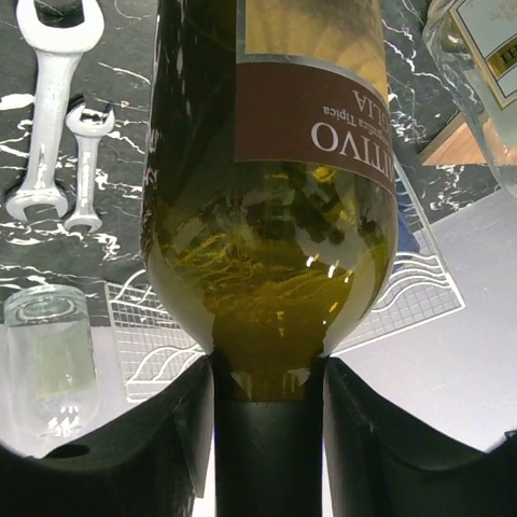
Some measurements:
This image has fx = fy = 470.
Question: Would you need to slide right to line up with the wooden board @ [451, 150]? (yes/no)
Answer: Yes.

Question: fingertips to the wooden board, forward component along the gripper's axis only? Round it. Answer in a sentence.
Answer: The gripper's remaining advance to be level with the wooden board is 0.33 m.

